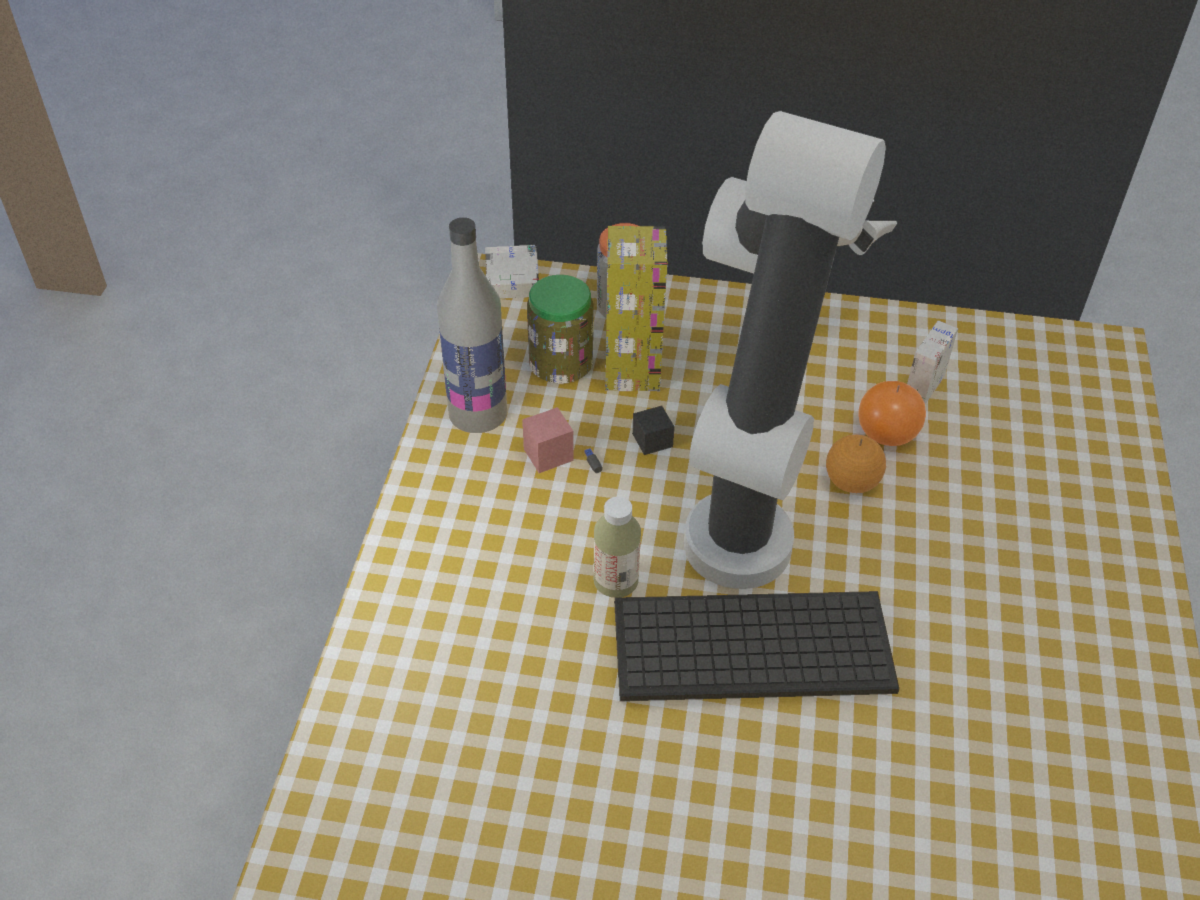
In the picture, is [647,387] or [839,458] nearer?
[839,458]

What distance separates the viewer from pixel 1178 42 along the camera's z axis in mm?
1855

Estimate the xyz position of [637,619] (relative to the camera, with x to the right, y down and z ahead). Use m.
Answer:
(0.042, 0.189, 1.466)

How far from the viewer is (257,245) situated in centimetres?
296.2

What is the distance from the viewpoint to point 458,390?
1629 mm

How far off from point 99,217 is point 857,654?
2268 mm

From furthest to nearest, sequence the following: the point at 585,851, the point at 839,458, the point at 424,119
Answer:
the point at 424,119 → the point at 839,458 → the point at 585,851

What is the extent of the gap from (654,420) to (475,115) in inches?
74.76

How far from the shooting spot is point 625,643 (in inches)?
57.02

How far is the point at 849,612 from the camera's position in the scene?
1475 mm

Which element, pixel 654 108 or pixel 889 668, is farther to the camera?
pixel 654 108

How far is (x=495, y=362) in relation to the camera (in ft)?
5.274

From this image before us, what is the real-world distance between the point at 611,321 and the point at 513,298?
0.849 feet

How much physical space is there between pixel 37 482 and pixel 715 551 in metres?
1.538

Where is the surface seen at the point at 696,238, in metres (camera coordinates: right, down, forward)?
(0.165, -0.361, 2.246)

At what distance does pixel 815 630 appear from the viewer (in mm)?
1459

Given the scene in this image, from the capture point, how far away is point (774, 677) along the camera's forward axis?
1417 millimetres
